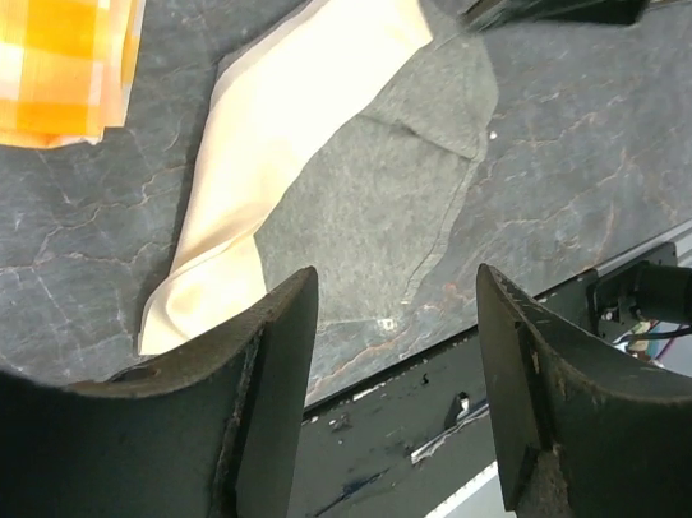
distance, fingertips to the grey cloth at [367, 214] (m): 0.19
